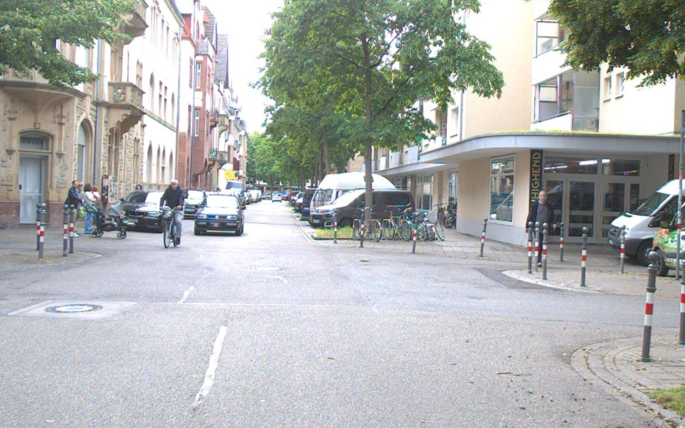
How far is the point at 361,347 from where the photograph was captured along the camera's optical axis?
821cm

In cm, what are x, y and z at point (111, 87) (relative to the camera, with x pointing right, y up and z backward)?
(-913, 479, -3395)

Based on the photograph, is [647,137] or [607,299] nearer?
[607,299]

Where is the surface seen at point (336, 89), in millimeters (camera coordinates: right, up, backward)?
(-253, 4891, -34887)

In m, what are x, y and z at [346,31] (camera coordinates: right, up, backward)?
(0.13, 6.01, -29.18)

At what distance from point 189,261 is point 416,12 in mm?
14838

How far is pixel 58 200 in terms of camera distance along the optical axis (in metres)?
29.4

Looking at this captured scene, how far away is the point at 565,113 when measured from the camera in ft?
119

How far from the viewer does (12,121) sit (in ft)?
92.4

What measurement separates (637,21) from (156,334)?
38.8 feet

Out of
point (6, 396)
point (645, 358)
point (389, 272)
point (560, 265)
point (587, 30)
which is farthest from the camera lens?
point (560, 265)

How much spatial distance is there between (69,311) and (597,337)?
639 cm

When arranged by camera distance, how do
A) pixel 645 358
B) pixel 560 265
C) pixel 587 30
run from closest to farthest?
pixel 645 358 < pixel 587 30 < pixel 560 265

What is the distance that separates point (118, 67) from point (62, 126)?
7.33m

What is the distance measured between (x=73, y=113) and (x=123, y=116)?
4.46 metres

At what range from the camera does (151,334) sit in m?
8.91

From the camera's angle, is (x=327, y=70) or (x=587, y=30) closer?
(x=587, y=30)

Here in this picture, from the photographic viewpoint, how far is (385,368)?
7.17m

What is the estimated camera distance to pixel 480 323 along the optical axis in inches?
398

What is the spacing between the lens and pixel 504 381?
692 centimetres

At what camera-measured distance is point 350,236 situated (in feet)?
95.9

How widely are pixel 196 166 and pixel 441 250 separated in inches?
1812
